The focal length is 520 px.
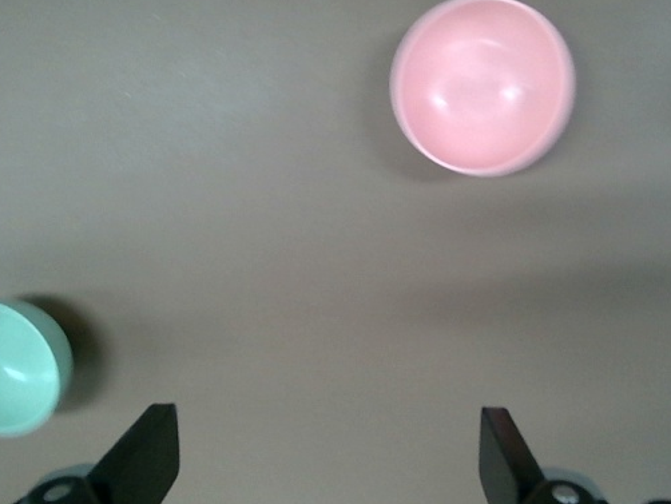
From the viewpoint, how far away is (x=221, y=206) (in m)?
0.50

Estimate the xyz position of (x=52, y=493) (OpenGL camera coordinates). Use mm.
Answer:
(-57, -49, -109)

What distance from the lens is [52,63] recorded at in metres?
0.50

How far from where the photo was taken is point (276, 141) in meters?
0.48

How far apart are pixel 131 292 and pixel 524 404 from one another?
406 mm

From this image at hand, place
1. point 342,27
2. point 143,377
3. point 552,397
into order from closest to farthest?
point 342,27
point 552,397
point 143,377

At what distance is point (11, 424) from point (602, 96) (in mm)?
636

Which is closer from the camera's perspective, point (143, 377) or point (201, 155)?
point (201, 155)

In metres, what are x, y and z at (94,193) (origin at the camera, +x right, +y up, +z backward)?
(-0.236, 0.058, -0.519)

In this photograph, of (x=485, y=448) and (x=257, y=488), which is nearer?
(x=485, y=448)

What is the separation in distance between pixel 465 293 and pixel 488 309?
27mm

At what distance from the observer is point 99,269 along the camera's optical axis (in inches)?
21.12

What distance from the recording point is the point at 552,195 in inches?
17.75

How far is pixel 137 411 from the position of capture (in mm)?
567

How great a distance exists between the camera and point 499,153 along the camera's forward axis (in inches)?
16.60

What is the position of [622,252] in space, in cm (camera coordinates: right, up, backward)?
(26.0, 0.0, -45.2)

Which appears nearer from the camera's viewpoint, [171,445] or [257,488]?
[171,445]

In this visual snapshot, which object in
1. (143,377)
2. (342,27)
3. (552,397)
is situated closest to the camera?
(342,27)

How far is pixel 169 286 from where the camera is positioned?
52.8 cm

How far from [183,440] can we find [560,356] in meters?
0.40

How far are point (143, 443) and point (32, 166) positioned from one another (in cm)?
48.2

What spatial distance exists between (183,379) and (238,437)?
8.4cm

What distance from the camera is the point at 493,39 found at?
16.15 inches
